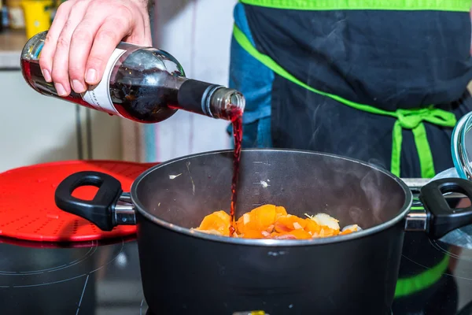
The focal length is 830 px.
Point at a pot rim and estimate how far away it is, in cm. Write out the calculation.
Pixel: (264, 240)
Endpoints: (132, 200), (408, 212)
Apparent size = sqrt((408 - 132)**2 + (212 - 200)**2) = 276 px
Actual size ~ 22.1 cm
Depth = focal length * actual size / apparent size = 830 * 22.1 / 276 = 66.5 cm
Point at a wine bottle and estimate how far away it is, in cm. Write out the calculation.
Pixel: (138, 86)
Endpoints: (22, 65), (244, 103)
Apparent size = sqrt((244 - 22)**2 + (103 - 65)**2) = 225 px
Actual size ~ 23.9 cm
Depth = focal length * actual size / apparent size = 830 * 23.9 / 225 = 88.2 cm
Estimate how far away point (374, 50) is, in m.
1.042
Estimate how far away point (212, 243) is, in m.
0.652
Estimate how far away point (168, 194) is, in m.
0.819
